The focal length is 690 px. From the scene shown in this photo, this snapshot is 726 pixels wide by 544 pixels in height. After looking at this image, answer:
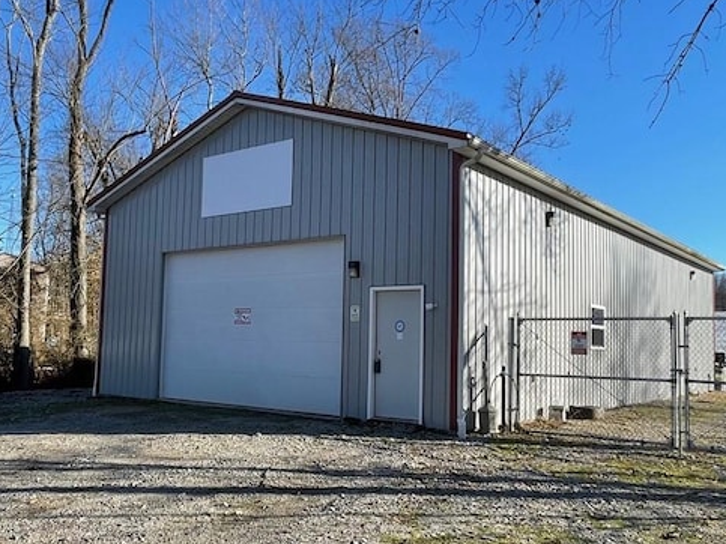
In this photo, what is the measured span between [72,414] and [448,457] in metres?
7.11

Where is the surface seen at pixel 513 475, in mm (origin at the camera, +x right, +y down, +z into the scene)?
(1517, 2056, 6952)

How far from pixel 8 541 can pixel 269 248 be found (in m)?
7.78

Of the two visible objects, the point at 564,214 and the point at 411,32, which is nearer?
the point at 411,32

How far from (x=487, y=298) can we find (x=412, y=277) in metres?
1.15

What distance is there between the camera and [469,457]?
25.8 feet

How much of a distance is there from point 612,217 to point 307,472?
9495 mm

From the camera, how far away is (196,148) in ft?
43.6

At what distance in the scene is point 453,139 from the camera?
9551 millimetres

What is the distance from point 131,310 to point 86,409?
239cm

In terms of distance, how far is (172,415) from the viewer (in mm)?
11305

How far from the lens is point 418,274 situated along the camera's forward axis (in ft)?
32.8

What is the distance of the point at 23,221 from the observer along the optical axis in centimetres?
1802

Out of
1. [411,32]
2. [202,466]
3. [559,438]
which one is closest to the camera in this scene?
[411,32]

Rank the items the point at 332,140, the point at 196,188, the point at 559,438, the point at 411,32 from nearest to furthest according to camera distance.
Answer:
the point at 411,32, the point at 559,438, the point at 332,140, the point at 196,188

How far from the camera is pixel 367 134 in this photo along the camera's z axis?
35.3 feet

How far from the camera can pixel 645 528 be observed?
516cm

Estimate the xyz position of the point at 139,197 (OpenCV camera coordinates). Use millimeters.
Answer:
(-4630, -1539, 14193)

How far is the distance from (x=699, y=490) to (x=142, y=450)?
6039 millimetres

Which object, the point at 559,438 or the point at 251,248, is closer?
the point at 559,438

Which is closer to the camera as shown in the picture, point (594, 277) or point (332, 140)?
point (332, 140)

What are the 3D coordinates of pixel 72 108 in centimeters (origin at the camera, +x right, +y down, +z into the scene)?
(-882, -496, 2087)

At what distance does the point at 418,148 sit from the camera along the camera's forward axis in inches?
399
